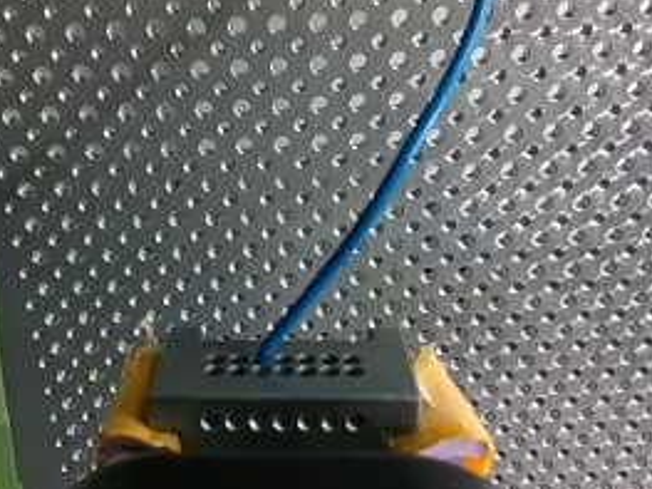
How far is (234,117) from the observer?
1.268 ft

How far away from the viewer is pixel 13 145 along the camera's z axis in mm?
386

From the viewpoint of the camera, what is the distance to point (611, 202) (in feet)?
1.373

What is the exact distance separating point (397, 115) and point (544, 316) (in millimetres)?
151

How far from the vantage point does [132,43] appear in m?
0.369

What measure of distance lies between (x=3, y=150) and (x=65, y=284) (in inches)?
3.23

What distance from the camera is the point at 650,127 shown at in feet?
1.322

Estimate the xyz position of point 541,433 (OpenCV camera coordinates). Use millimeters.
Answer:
(136, 119, 480)

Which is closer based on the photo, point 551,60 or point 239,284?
point 551,60

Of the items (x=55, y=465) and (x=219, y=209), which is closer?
(x=219, y=209)

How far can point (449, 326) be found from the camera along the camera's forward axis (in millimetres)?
444

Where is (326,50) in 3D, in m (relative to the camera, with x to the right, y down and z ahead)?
(0.000, -0.096, 0.376)

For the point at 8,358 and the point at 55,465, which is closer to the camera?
the point at 8,358

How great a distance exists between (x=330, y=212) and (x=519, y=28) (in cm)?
13.1

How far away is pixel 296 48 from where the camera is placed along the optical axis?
0.378 meters

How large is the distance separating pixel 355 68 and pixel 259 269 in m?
0.122

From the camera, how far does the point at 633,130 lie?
0.406 meters
